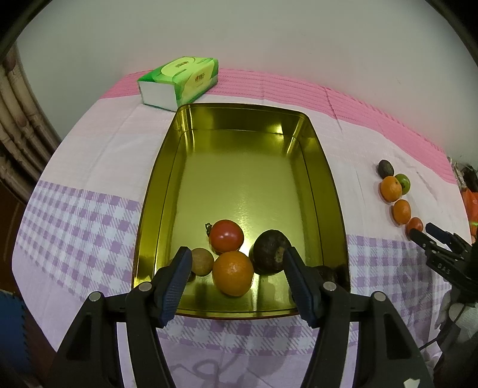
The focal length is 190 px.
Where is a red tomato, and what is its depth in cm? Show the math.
Pixel: (226, 240)
Edges: (209, 241), (242, 231)
Size in pixels = √((242 − 209)² + (241 − 231)²) = 34 px
Real size ≈ 3.1 cm
Depth = focal length × real size / size in pixels = 190 × 3.1 / 34 = 17.3 cm
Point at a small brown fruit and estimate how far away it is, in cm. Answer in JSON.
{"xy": [202, 262], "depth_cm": 15.3}
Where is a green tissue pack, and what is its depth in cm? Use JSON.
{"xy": [179, 81], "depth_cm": 23.4}
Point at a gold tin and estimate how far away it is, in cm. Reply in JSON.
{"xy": [239, 125], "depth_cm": 25.0}
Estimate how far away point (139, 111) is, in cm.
28.1
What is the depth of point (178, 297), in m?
0.082
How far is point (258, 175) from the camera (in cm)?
22.4
